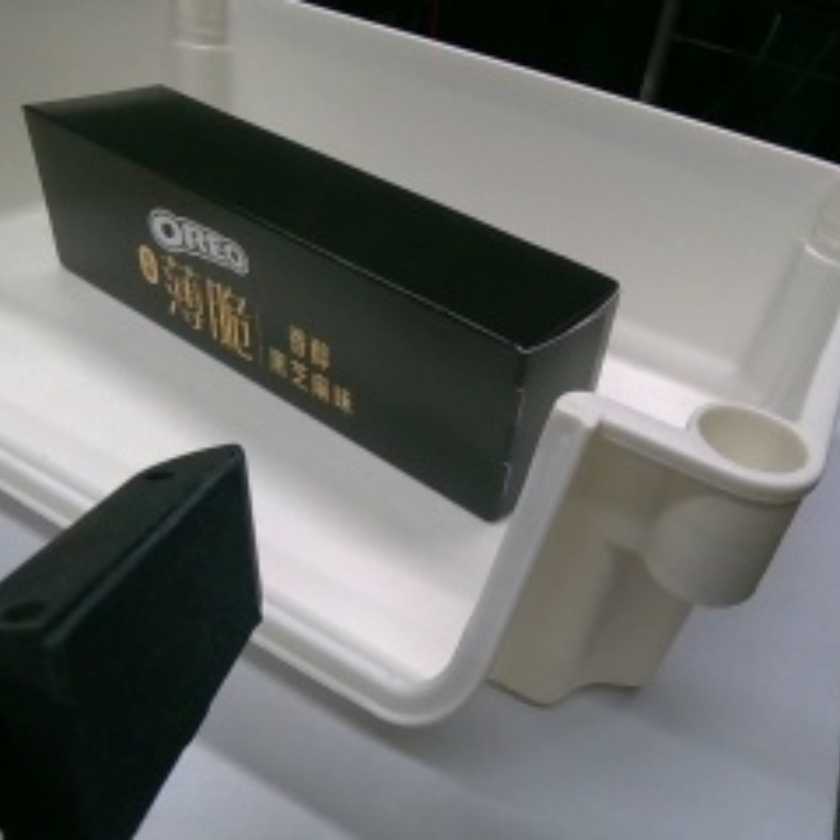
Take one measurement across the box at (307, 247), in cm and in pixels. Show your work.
True size ~ 7.0 cm
Endpoints: (234, 370), (354, 169)
Size in pixels = sqrt((354 - 234)**2 + (370 - 169)**2) = 234 px
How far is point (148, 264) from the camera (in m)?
0.230
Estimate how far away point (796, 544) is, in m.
0.211
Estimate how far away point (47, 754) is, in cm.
5.9
